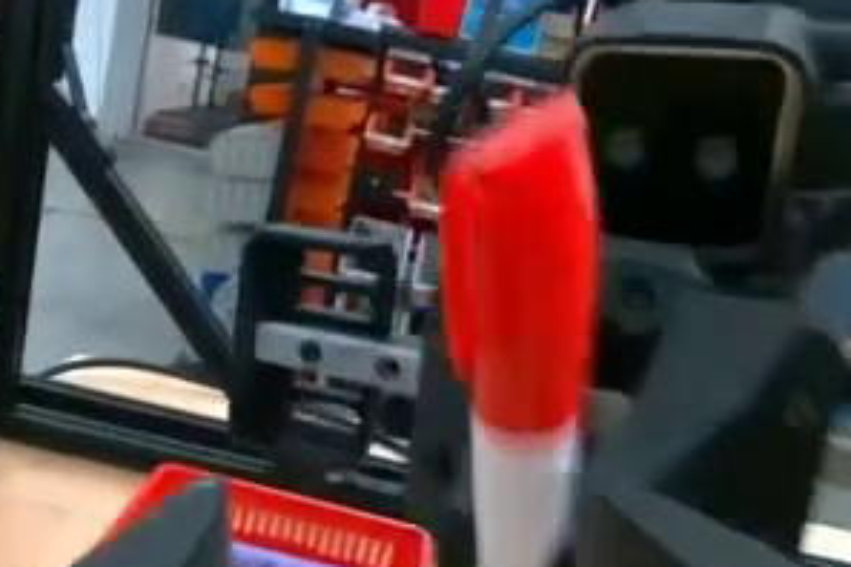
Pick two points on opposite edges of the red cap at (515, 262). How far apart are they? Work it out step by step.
Physical span ≈ 1.8 cm
Endpoints: (442, 262), (597, 262)
Apparent span = 597 − 442 = 155 px
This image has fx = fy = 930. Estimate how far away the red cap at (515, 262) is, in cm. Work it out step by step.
Distance = focal length × physical span ÷ apparent span = 930 × 1.8 ÷ 155 = 10.8 cm
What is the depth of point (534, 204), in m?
0.102
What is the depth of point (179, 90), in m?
4.640
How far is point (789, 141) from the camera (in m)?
0.185
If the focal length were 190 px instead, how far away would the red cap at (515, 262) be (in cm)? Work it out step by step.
Distance = focal length × physical span ÷ apparent span = 190 × 1.8 ÷ 155 = 2.2 cm
